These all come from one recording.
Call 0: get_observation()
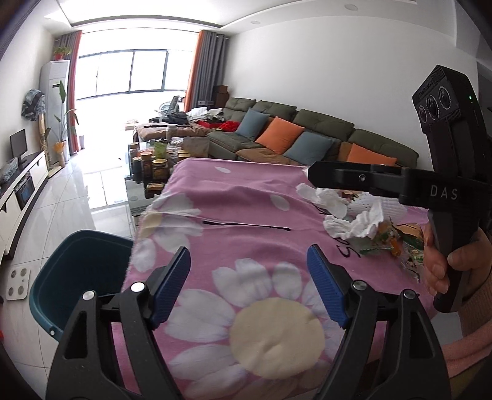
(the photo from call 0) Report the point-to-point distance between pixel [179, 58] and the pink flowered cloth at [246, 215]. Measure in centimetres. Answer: About 507.0 cm apart.
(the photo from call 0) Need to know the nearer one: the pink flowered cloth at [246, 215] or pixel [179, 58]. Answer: The pink flowered cloth at [246, 215] is closest.
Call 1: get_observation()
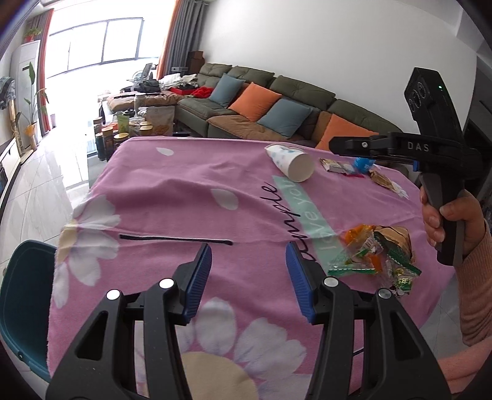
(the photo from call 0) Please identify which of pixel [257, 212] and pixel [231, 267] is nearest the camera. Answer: Pixel [231, 267] is closer to the camera.
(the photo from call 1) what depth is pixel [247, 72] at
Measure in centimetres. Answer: Roughly 188.4 cm from the viewpoint.
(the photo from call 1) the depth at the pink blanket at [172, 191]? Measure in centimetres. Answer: Close to 20.1 cm.
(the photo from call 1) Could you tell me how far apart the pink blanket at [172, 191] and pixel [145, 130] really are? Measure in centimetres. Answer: They're about 76.5 cm apart.
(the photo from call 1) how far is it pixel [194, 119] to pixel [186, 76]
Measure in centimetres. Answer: They're about 133.6 cm apart.
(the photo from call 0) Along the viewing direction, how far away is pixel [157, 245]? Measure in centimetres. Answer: Close to 18.1 cm.
